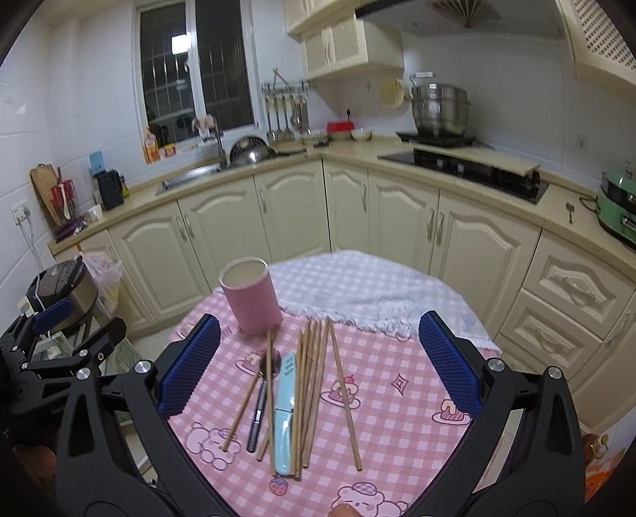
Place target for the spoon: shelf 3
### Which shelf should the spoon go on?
The spoon should go on shelf 3.

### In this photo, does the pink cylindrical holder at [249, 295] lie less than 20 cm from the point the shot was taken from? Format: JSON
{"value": false}

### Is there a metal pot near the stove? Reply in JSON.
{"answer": "yes"}

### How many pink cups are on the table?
There is one pink cup on the table.

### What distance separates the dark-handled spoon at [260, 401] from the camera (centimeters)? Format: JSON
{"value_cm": 28}

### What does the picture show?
A two-jawed gripper faces a table with a checked cloth, chopsticks, a spoon and a pink cup in a kitchen with cream cabinets.

